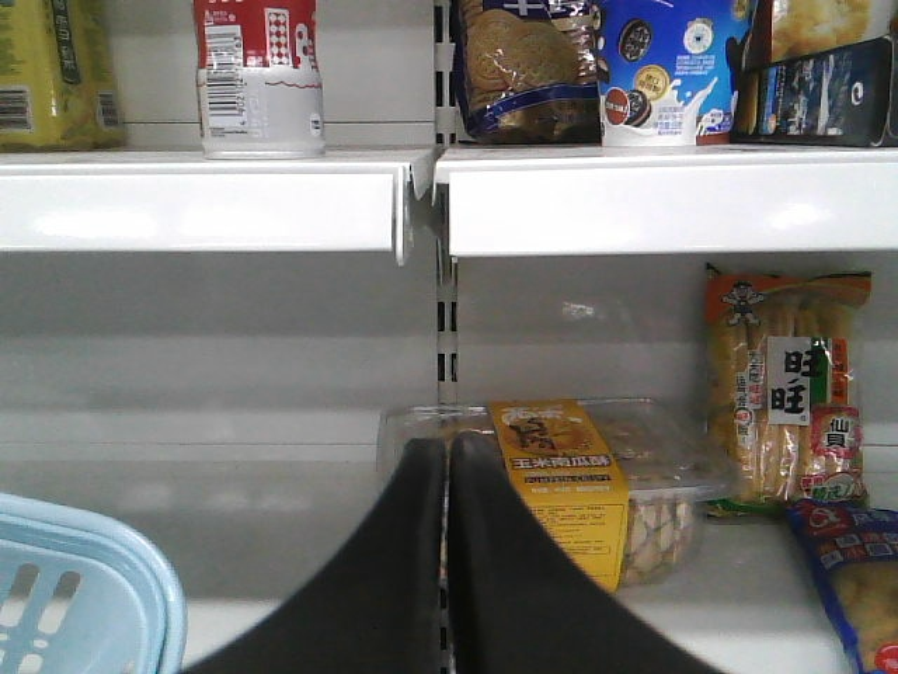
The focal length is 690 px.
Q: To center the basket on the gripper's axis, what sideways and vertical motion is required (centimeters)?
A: 15.0 cm left, then 14.7 cm down
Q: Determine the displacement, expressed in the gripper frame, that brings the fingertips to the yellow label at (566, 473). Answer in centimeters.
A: 7.7 cm right, then 18.1 cm down, then 26.9 cm forward
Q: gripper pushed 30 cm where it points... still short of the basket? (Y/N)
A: N
